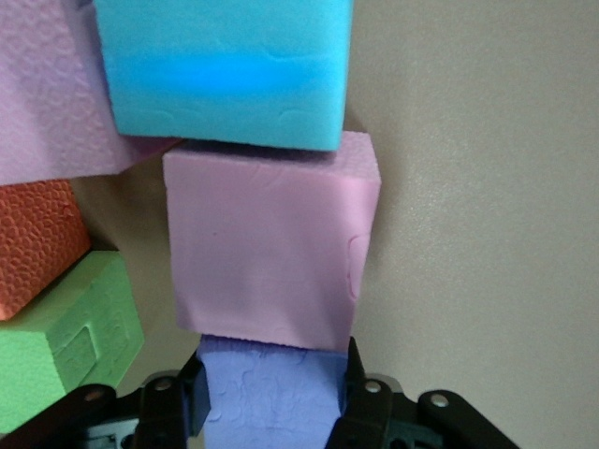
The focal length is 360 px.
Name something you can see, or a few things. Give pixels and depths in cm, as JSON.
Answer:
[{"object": "pink block", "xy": [271, 244], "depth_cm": 10.5}, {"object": "orange-red block", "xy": [32, 244], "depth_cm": 14.5}, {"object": "purple block", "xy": [271, 398], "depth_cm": 13.3}]

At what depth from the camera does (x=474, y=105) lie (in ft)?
0.450

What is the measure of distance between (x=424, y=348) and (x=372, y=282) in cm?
5.0

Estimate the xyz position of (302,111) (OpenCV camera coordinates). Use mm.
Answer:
(0, -28, 88)

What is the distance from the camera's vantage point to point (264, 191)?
0.099 meters

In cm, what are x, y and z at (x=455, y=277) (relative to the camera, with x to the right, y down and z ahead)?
(7.2, 2.3, 17.0)

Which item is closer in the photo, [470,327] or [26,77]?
[26,77]

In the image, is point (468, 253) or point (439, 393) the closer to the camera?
point (439, 393)

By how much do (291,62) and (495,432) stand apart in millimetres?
106

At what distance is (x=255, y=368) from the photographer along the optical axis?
129 millimetres

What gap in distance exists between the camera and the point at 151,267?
0.187 metres

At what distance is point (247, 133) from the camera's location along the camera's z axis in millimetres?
92

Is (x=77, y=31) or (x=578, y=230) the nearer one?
(x=77, y=31)

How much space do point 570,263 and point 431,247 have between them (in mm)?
61

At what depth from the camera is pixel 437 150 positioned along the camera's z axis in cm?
14.6

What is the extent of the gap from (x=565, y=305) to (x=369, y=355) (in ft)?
0.321

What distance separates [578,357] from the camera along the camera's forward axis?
0.181 metres

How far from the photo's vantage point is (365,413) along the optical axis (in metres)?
0.098
